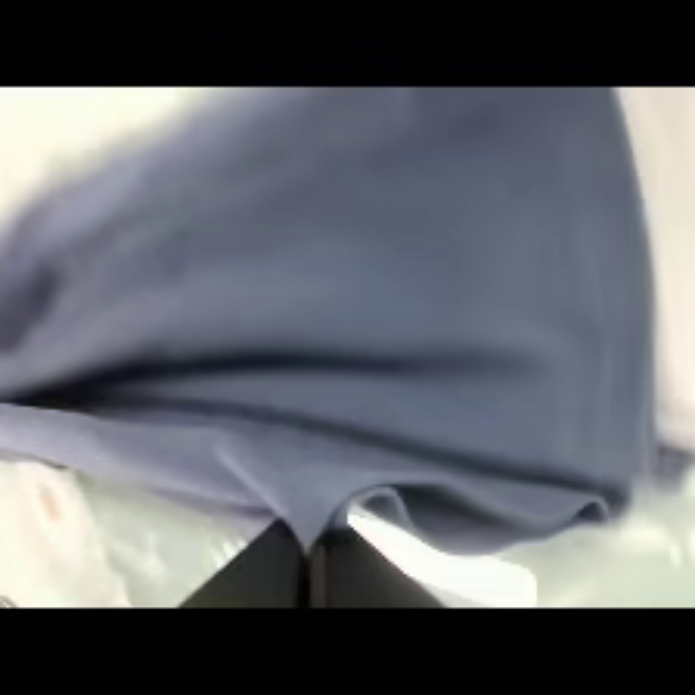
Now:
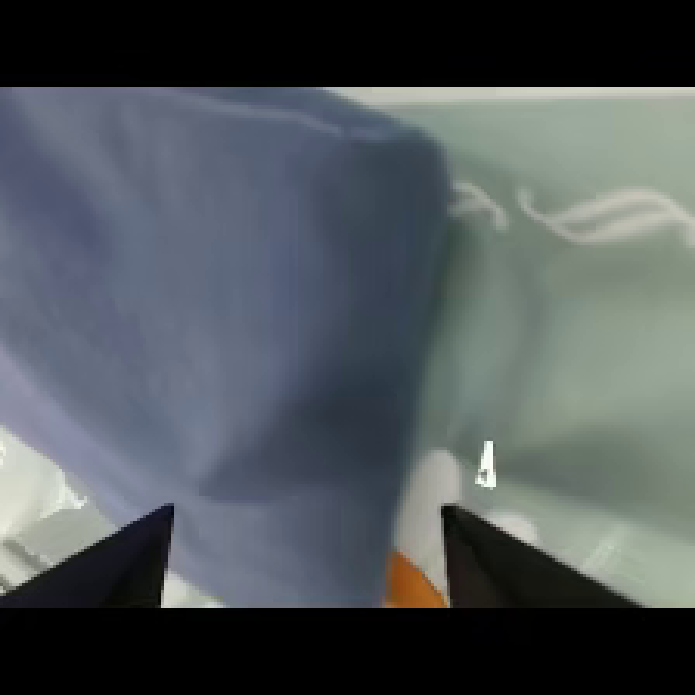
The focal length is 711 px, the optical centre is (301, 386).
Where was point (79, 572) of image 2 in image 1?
on the gripper
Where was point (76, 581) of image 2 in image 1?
on the gripper
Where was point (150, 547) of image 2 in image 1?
on the gripper
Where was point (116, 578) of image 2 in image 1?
on the gripper
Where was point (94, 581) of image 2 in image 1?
on the gripper
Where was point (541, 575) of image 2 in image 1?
on the gripper
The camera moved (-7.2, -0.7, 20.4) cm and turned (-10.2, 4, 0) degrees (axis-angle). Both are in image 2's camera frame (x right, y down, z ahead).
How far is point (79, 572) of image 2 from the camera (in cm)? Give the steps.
Same point in image 1: it moves with the camera, so can't triangulate
Estimated depth ≈ 14.7 cm
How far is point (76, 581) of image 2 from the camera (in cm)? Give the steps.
Same point in image 1: it moves with the camera, so can't triangulate
Estimated depth ≈ 14.2 cm
